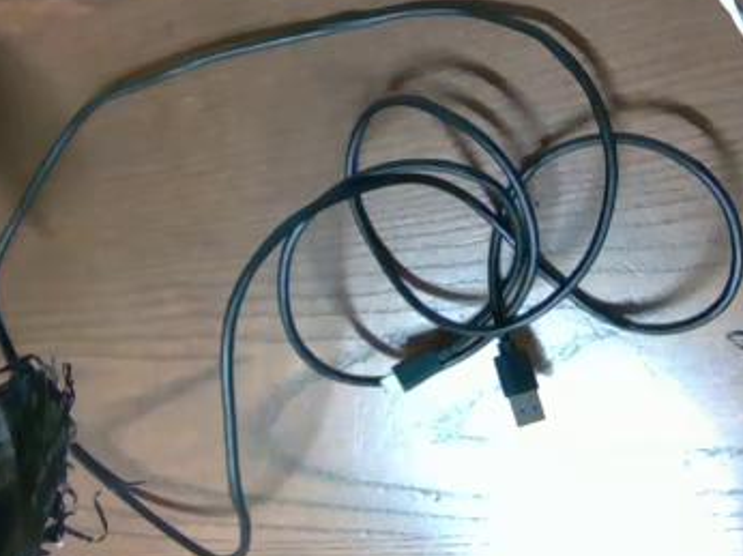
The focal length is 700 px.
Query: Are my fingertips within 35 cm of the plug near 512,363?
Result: yes
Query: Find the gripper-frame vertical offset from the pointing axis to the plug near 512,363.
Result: down 12.5 cm
